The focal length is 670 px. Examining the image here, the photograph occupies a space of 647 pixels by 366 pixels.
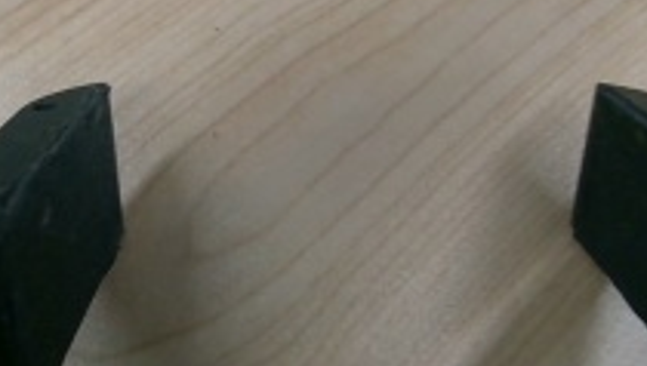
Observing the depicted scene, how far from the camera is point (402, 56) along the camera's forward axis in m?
0.115

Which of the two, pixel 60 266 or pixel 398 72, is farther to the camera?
pixel 398 72

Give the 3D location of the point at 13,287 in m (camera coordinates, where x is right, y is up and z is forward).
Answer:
(-0.030, -0.010, 0.064)

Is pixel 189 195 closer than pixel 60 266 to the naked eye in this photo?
No

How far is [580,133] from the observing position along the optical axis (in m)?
0.112

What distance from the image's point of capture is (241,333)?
0.099 m

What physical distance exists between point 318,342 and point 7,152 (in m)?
0.051

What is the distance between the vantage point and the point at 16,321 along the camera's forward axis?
65 mm

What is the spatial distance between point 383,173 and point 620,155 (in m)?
0.036

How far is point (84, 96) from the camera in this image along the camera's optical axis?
0.086 m

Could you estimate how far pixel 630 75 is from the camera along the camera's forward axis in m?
0.116

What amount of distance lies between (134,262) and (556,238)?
6.5cm

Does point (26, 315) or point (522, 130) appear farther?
point (522, 130)

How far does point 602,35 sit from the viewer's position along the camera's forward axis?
4.65 inches

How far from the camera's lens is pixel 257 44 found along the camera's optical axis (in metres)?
0.115

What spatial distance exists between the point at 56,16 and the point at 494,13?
7.8 cm

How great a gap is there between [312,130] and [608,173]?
4.5 centimetres

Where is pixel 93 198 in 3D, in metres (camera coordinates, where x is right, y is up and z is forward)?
(-0.029, -0.002, 0.084)

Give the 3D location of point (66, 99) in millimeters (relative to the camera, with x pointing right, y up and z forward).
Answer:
(-34, 11, 86)

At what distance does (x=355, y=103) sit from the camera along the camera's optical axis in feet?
0.368
